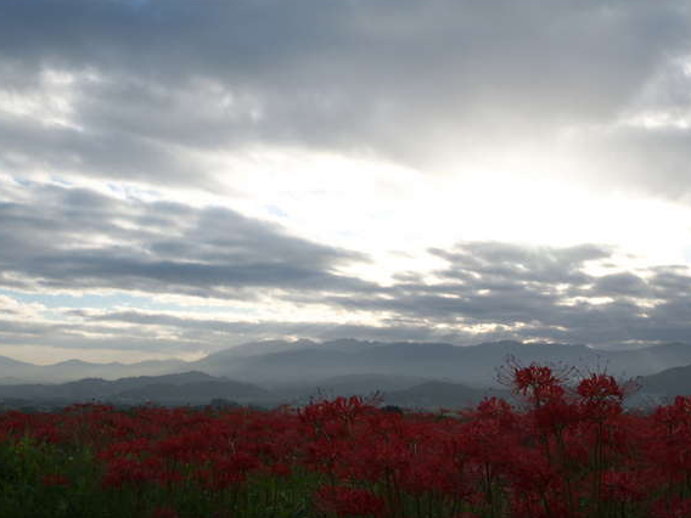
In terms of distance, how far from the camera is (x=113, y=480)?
4.52 m

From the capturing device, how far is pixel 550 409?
3.49m

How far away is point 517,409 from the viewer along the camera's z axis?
3.89m

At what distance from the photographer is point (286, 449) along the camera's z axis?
210 inches

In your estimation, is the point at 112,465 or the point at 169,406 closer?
the point at 112,465

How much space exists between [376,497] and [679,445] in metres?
2.61

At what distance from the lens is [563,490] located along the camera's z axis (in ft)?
12.3

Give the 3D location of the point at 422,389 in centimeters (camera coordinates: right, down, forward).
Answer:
(209, 358, 1415)

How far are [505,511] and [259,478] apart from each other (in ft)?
9.99

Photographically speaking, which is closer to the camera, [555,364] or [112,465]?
[555,364]

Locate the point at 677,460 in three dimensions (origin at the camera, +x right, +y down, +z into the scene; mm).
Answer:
(2702, 1643, 4382)

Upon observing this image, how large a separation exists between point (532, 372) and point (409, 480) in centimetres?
119

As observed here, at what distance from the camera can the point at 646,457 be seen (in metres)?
4.89

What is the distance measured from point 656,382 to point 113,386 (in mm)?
16486

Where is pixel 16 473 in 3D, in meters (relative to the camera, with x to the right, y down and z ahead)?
(-4.46, 2.90, 6.66)

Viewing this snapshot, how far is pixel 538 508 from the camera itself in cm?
372

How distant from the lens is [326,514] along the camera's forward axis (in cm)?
480

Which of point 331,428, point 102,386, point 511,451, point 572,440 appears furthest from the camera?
point 102,386

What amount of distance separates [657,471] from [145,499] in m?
5.09

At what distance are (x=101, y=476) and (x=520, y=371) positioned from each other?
455 centimetres

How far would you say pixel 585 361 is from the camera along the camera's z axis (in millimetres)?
3750

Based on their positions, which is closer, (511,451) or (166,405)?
(511,451)

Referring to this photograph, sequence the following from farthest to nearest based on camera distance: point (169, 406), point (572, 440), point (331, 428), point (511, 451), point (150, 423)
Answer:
point (169, 406), point (150, 423), point (572, 440), point (331, 428), point (511, 451)
